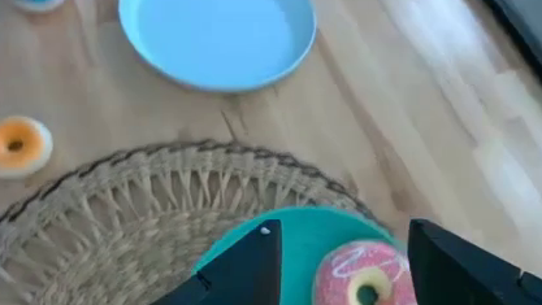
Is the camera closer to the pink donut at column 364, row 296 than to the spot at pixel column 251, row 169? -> Yes
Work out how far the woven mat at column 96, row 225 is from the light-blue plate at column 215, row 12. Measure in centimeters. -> Around 23.4 centimeters
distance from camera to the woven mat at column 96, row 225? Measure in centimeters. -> Around 32.5 centimeters
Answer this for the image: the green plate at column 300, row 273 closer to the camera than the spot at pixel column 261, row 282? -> No
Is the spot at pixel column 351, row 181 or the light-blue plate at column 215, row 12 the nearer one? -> The spot at pixel column 351, row 181
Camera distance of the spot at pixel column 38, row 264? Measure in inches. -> Around 12.2 inches
